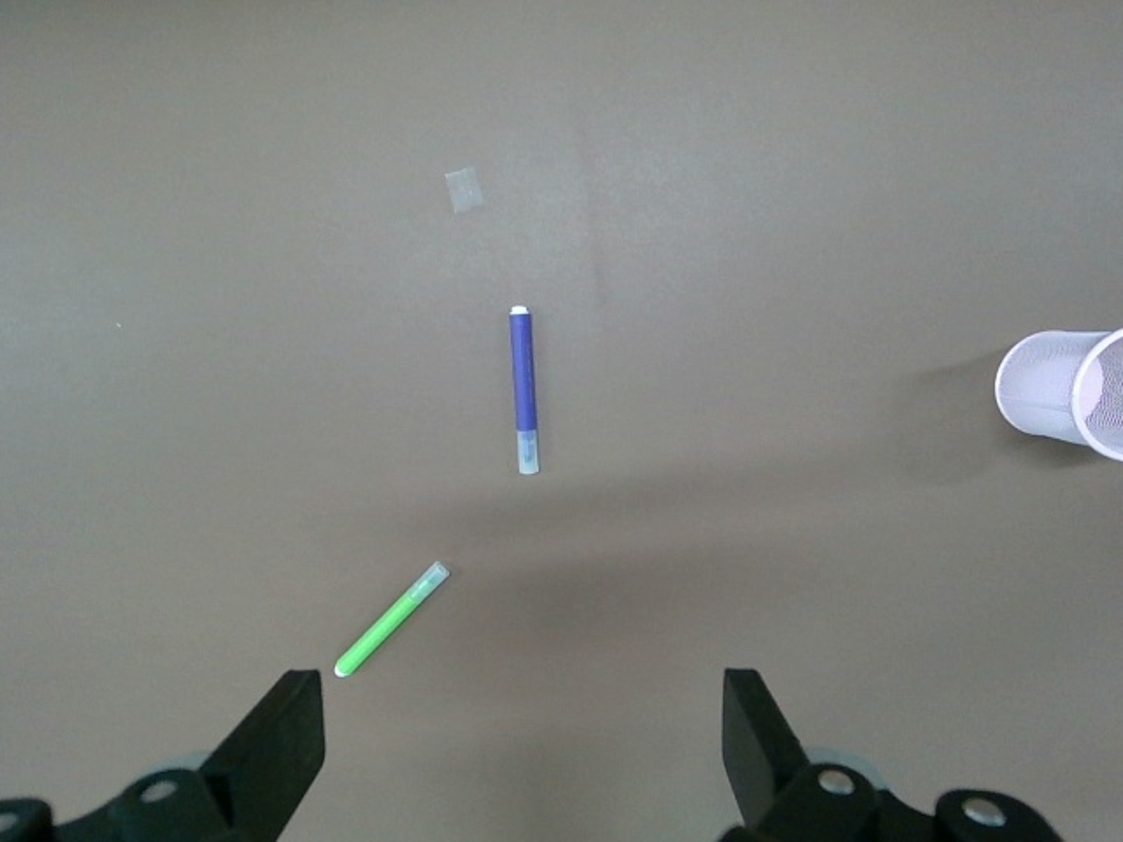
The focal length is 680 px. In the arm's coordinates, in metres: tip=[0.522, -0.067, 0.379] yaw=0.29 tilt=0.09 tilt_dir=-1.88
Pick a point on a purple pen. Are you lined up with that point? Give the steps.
Purple pen: pixel (523, 388)
Where the gripper would land: (580, 426)
Offset right in the image ~ -0.044 m
Offset up in the image ~ 0.031 m
Image right, in the arm's axes = (cos(yaw), sin(yaw)) = (cos(0.29), sin(0.29)) = (0.958, 0.286)
Image up, in the arm's axes = (-sin(yaw), cos(yaw)) = (-0.286, 0.958)
Move = offset right * image right + offset up * image up = -0.044 * (0.958, 0.286) + 0.031 * (-0.286, 0.958) = (-0.051, 0.017) m
Goal = tip + move = (0.522, -0.067) + (-0.051, 0.017) = (0.471, -0.050) m
Distance to move = sqrt((-0.051)**2 + 0.017**2) = 0.054 m
Lined up (within 0.02 m)? 0.054 >= 0.02, so no
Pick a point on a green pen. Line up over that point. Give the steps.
Green pen: pixel (388, 623)
Where the gripper would land: (580, 426)
Offset right in the image ~ -0.163 m
Offset up in the image ~ -0.165 m
Image right, in the arm's axes = (cos(yaw), sin(yaw)) = (cos(0.29), sin(0.29)) = (0.958, 0.286)
Image up, in the arm's axes = (-sin(yaw), cos(yaw)) = (-0.286, 0.958)
Move = offset right * image right + offset up * image up = -0.163 * (0.958, 0.286) + (-0.165) * (-0.286, 0.958) = (-0.109, -0.205) m
Goal = tip + move = (0.522, -0.067) + (-0.109, -0.205) = (0.413, -0.272) m
Distance to move = sqrt((-0.109)**2 + (-0.205)**2) = 0.232 m
Lined up already (within 0.02 m)? 0.232 >= 0.02, so no
